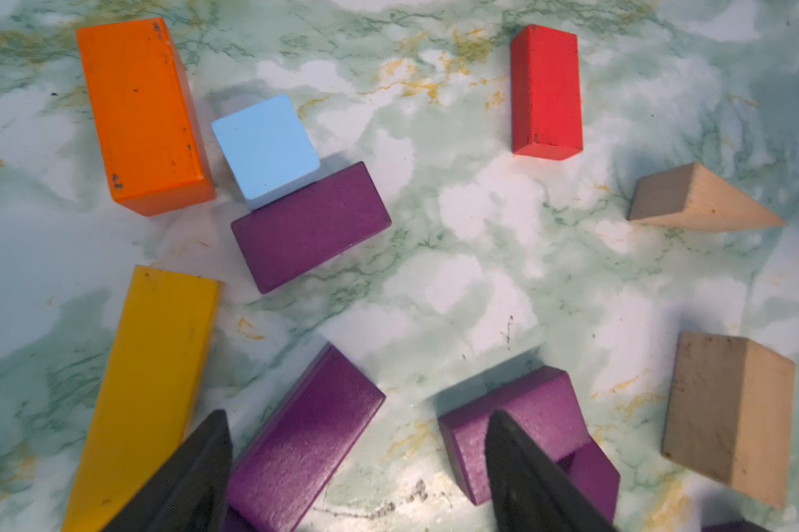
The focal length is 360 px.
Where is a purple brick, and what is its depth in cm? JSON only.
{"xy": [303, 447], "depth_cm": 13.4}
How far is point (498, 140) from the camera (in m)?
0.187
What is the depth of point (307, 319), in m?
0.155
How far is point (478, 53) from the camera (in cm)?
19.3
